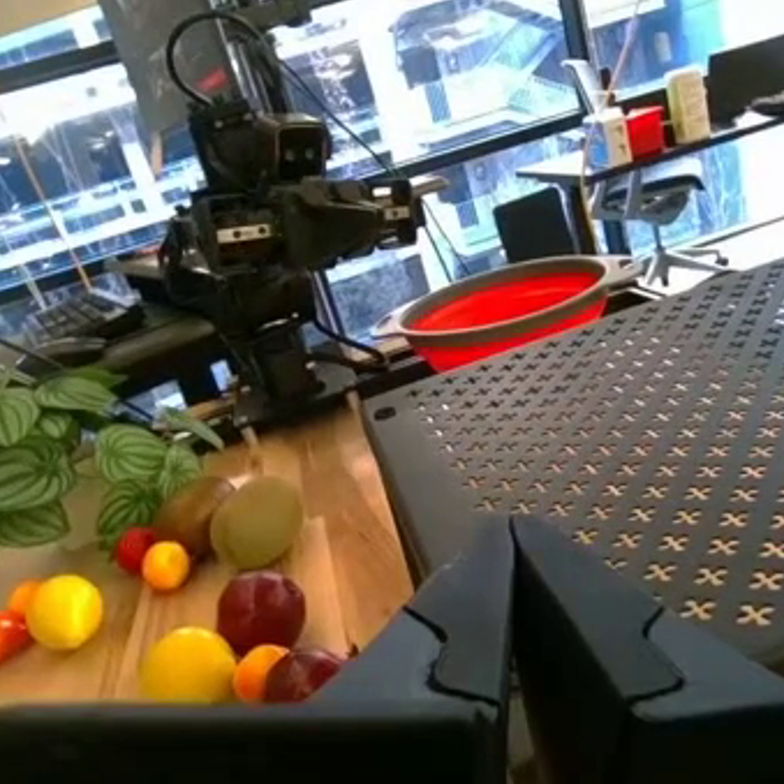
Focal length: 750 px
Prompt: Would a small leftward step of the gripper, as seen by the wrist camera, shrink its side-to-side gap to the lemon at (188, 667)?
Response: Yes.

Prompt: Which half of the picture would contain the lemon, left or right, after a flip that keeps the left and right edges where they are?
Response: Left.

